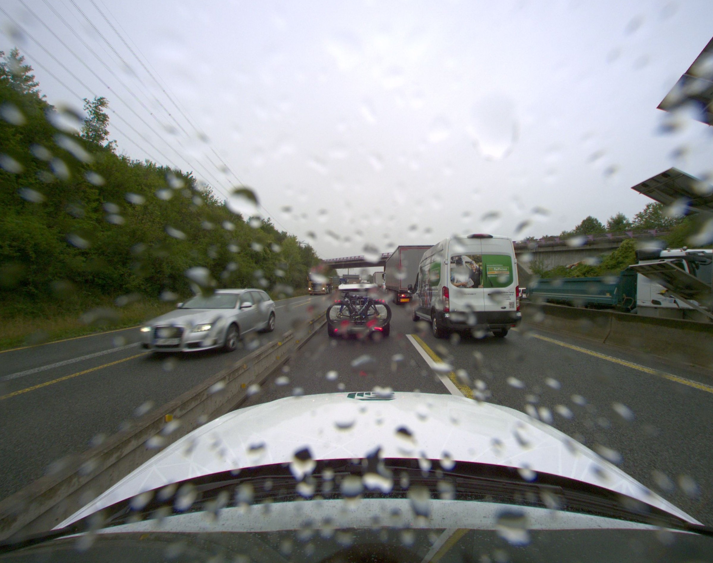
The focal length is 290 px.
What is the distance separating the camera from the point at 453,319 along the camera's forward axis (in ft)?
22.9

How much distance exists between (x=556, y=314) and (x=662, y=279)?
268 centimetres

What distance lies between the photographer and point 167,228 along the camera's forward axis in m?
23.0

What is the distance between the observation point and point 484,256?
23.2 feet

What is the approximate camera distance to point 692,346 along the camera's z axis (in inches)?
203

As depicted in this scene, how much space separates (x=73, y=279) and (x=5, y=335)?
23.3 ft

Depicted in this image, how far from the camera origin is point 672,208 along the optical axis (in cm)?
732

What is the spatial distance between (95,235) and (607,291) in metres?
23.6

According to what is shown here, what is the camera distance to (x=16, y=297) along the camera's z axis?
11636mm

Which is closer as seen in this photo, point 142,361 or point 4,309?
point 142,361

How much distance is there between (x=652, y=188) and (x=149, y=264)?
859 inches

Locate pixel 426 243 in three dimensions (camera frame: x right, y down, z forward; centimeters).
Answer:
(455, -241, 1834)

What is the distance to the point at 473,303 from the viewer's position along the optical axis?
6966 millimetres

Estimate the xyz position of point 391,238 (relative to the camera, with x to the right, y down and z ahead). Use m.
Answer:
(2.32, -2.70, 18.40)

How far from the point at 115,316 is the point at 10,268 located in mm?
3506

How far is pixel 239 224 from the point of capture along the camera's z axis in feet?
141

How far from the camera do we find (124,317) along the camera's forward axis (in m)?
12.2

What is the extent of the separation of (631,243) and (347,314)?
4633 centimetres

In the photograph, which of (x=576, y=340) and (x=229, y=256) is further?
(x=229, y=256)

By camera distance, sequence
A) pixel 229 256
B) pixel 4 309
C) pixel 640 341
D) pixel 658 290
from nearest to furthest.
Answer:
pixel 640 341
pixel 658 290
pixel 4 309
pixel 229 256

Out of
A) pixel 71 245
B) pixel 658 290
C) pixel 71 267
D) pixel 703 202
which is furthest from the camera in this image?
pixel 71 245

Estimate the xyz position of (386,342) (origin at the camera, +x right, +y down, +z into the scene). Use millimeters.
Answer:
(773, 1515, 7194)

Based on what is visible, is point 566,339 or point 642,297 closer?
point 566,339
